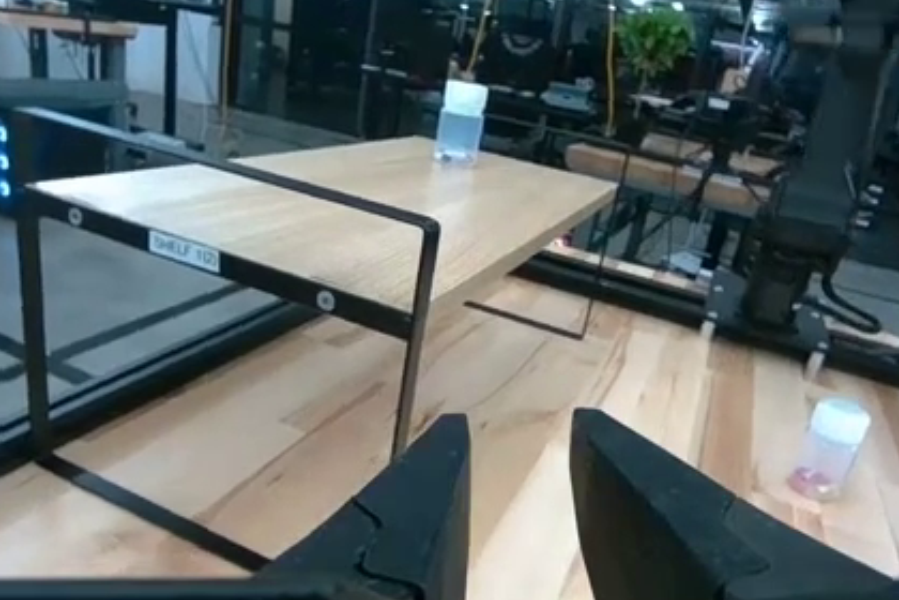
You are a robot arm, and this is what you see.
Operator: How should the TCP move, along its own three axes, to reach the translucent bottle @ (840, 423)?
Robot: Right: 239 mm, down: 158 mm, forward: 302 mm.
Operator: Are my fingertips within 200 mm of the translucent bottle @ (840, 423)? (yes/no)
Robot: No.
